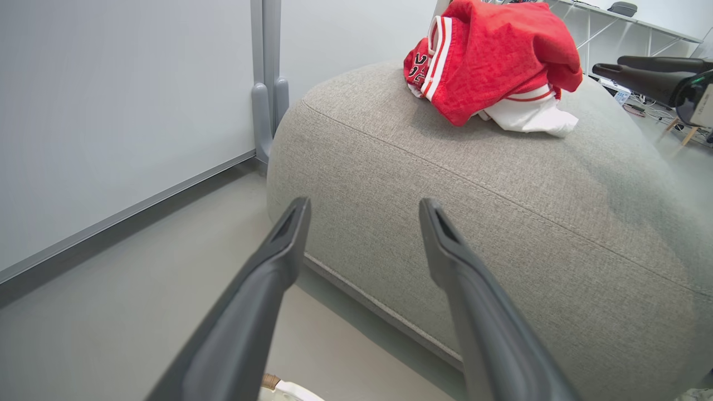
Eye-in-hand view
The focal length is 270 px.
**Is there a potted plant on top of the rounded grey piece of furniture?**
No, there is no potted plant on it.

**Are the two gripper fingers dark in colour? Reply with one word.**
Yes

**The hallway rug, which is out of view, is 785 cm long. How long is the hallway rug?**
The hallway rug is 785 cm long.

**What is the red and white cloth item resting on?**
The rounded grey upholstered furniture

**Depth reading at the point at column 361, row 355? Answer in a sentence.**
The z-distance from the camera to the point at column 361, row 355 is 42.1 centimetres.

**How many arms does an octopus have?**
An octopus has eight arms.

